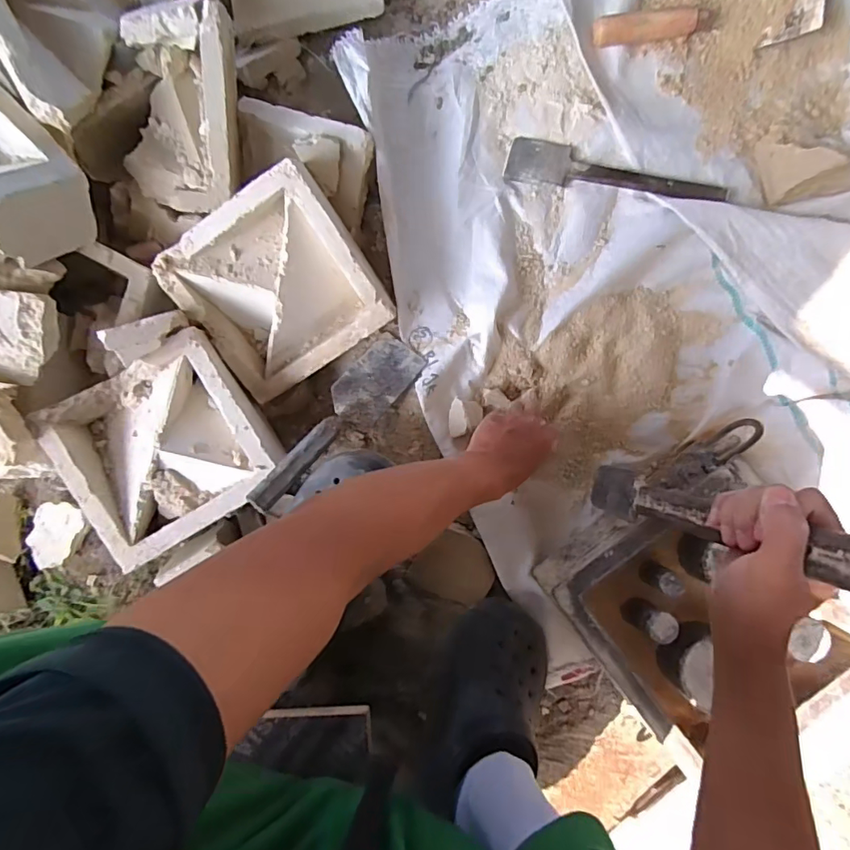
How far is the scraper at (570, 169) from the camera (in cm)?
63.6
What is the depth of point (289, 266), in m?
0.552
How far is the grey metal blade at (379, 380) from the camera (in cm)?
62.4
